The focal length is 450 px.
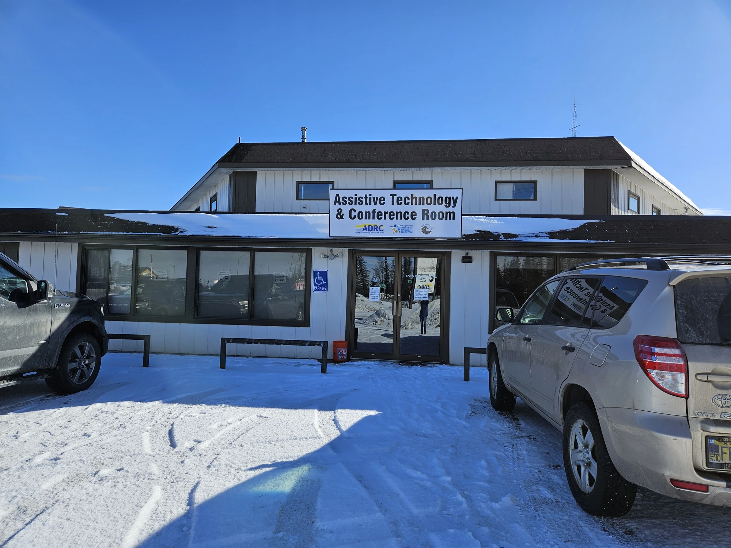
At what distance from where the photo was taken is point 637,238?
9195mm

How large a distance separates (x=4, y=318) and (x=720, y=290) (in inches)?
272

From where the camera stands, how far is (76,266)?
1045 cm

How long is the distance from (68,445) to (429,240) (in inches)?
276

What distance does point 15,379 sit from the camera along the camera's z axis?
18.0 ft

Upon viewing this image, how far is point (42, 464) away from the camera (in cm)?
404

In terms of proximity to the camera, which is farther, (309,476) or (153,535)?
(309,476)

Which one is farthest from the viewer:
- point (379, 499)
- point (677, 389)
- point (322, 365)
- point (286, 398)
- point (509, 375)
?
point (322, 365)

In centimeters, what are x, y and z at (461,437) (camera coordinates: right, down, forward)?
(104, 179, 493)

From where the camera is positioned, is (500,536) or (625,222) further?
(625,222)

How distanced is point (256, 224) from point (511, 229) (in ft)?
18.5

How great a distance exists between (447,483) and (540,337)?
167cm

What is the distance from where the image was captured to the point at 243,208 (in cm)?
1308

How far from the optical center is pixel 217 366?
29.1ft

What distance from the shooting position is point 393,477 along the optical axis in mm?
3896

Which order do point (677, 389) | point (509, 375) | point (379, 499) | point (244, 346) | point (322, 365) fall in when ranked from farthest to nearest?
point (244, 346) → point (322, 365) → point (509, 375) → point (379, 499) → point (677, 389)

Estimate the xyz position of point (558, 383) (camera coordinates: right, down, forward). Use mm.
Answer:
(1640, 934, 3842)

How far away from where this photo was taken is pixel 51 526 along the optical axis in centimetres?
303

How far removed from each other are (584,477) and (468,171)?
10039 millimetres

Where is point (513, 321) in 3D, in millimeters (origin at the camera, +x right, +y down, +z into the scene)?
(1828, 584, 5570)

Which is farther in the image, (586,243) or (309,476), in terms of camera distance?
(586,243)

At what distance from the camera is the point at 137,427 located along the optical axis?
16.6 feet

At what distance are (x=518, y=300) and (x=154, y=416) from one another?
7.38 meters
